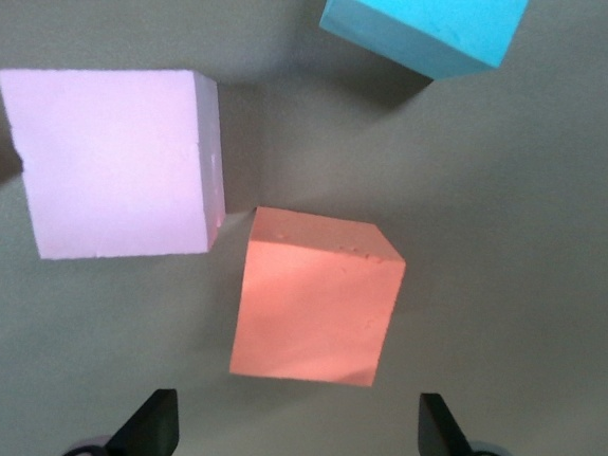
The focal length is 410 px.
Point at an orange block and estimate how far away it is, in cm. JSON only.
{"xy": [323, 275], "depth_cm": 16.2}
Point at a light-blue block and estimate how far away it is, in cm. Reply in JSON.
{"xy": [442, 39], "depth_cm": 13.9}
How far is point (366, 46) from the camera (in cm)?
18.3
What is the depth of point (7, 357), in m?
0.22
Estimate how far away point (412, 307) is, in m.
0.23
